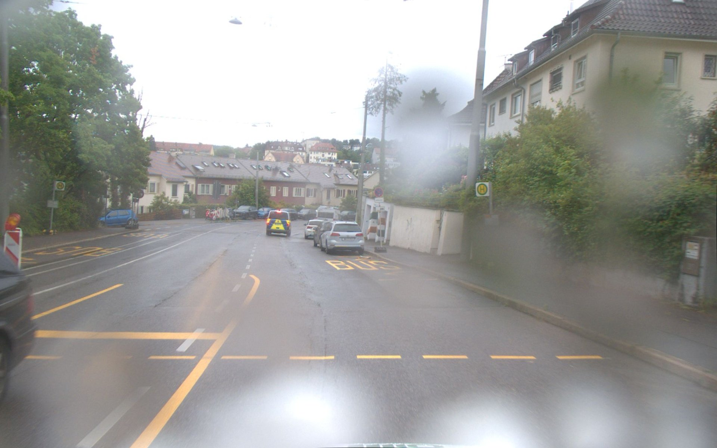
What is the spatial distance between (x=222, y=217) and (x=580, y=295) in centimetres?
5904

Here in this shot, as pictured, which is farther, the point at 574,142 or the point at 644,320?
the point at 574,142

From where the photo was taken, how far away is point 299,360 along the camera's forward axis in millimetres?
6972

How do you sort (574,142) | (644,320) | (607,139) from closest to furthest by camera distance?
(644,320)
(607,139)
(574,142)

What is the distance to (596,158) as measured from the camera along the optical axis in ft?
52.9

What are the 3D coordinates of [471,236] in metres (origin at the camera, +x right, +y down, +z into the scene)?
(3.70, 0.54, 20.90)

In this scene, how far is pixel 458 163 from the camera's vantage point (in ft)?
121

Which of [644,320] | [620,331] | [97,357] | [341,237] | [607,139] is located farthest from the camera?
[341,237]

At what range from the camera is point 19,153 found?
29.1m

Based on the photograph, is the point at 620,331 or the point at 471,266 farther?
the point at 471,266

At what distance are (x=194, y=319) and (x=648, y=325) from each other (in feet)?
22.3

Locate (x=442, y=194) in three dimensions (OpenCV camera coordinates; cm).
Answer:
(366, -115, 2820)

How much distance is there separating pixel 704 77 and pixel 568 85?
550cm

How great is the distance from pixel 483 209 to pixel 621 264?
25.6 feet

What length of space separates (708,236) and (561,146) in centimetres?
689

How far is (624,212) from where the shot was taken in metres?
12.3

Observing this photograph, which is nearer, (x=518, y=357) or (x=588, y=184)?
(x=518, y=357)

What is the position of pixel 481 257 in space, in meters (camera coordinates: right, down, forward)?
(4.01, 1.22, 20.58)

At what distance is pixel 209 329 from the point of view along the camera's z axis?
878 cm

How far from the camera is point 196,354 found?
7194mm

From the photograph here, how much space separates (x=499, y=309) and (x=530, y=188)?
6.80m

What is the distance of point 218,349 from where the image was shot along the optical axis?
752 cm

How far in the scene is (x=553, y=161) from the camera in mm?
15736
